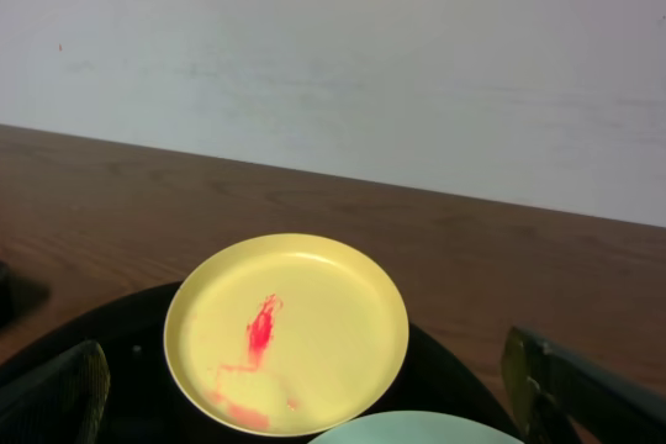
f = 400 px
Am I, at my fingertips, closer than 3.6 inches to the yellow plate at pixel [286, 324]? Return a boolean. false
